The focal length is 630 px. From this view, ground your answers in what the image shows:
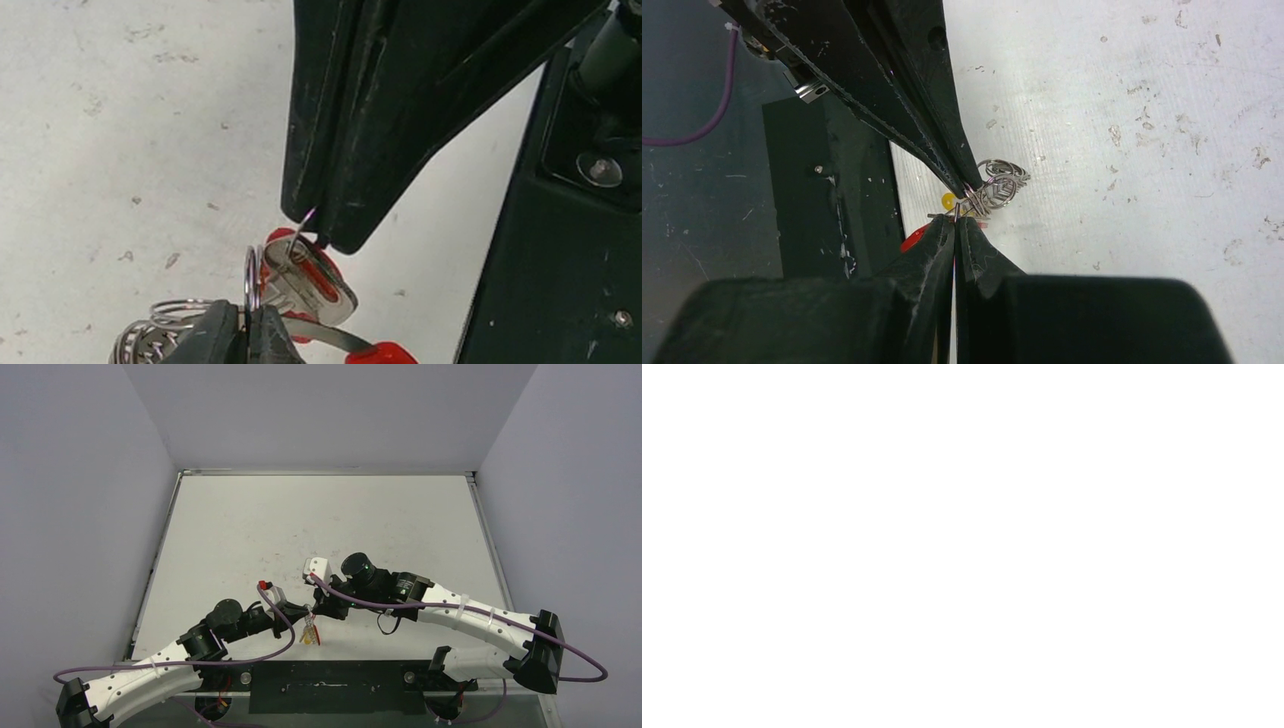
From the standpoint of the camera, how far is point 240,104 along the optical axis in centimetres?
41.4

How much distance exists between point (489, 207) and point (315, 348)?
5.96 inches

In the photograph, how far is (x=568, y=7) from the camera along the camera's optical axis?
132 millimetres

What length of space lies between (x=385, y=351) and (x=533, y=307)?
216 millimetres

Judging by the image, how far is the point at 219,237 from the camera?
13.70 inches

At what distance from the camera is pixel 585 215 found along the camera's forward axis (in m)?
0.406

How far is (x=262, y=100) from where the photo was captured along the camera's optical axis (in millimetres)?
420

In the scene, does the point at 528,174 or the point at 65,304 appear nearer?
the point at 65,304

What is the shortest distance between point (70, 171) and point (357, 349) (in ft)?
0.820

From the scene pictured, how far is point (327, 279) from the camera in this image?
0.151 m

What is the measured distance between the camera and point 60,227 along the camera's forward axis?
33.3 centimetres

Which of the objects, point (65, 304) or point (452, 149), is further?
point (452, 149)

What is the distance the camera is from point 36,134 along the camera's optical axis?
36.9 centimetres

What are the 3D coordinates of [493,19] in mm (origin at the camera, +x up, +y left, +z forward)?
(28, -30, 118)

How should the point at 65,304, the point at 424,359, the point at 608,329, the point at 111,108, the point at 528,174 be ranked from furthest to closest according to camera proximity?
the point at 528,174 → the point at 111,108 → the point at 608,329 → the point at 424,359 → the point at 65,304

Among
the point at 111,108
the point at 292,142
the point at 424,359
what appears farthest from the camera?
the point at 111,108

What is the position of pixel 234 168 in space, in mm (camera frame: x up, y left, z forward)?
(7, 52, 380)

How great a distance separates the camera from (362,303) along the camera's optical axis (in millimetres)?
340

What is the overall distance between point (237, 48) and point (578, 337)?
28.3 cm

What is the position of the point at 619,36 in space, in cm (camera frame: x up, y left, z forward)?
(9.1, -18.7, 42.5)

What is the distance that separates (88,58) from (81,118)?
5.4 cm

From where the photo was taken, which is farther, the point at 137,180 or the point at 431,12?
the point at 137,180

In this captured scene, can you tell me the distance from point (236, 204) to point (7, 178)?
0.130m
